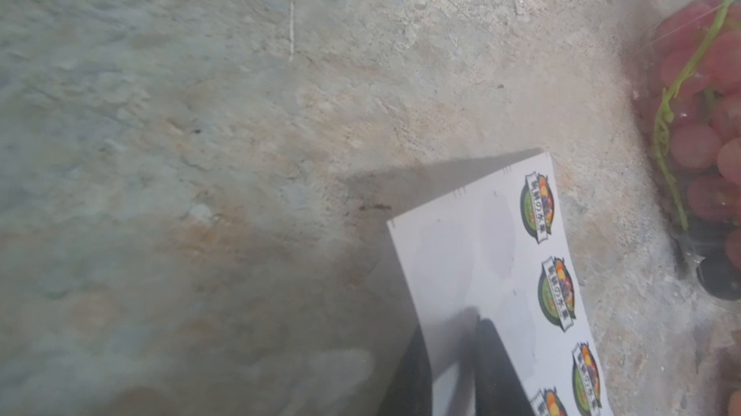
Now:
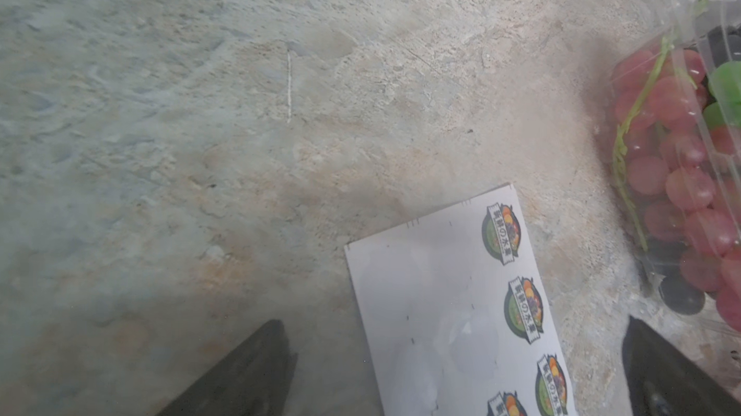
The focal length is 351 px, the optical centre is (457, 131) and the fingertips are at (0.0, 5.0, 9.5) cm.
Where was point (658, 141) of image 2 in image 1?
[707, 108]
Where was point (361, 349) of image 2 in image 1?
[377, 330]
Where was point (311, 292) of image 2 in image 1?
[318, 264]
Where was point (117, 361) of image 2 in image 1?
[77, 341]
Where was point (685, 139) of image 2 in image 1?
out of view
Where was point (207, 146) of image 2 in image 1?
[189, 82]
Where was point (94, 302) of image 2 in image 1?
[44, 268]
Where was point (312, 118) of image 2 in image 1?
[319, 57]
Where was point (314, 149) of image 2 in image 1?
[321, 94]
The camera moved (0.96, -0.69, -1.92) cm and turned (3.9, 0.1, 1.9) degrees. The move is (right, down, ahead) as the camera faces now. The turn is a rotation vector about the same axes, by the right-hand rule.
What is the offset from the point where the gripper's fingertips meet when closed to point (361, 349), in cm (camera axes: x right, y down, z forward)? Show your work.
In image 1: (377, 330)
Lens distortion: small
With the camera's turn undone = (377, 330) rotated by (-3.9, -0.1, -1.9) degrees = (380, 366)
Shift in x = 380 - 361 = 19 px
Pixels from centre = 380 - 457 = -77 px
Depth = (focal length * move right - pixels from centre * move ahead) / shift = (351 * 0.96 - (-77) * (-1.92)) / 19 = (336.96 - 147.84) / 19 = 189.12 / 19 = 10.0 cm
Right of the camera: about -2.7 cm
Down from the camera: about 5.8 cm
From the fingertips = (right, down, depth) - fingertips = (-2.7, 5.8, 10.0) - (0.0, 5.0, 9.5) = (-2.7, 0.8, 0.5) cm
Between the fingers? maybe
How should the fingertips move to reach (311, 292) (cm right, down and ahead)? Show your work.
In image 1: (318, 264)
Lens distortion: small
With the camera's turn undone = (318, 264) rotated by (-3.9, -0.1, -1.9) degrees = (318, 297)
Shift in x = 318 - 311 = 7 px, too small to triangulate
Estimated depth: about 10.3 cm
Right of the camera: about -4.3 cm
Down from the camera: about 4.4 cm
From the fingertips = (right, down, depth) - fingertips = (-4.3, 4.4, 10.3) - (0.0, 5.0, 9.5) = (-4.3, -0.6, 0.8) cm
Between the fingers? maybe
